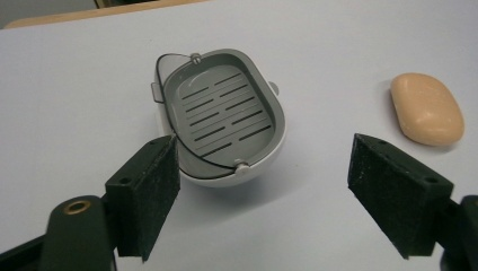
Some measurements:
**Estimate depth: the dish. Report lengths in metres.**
About 0.199 m.

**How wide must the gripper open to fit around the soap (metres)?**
About 0.061 m.

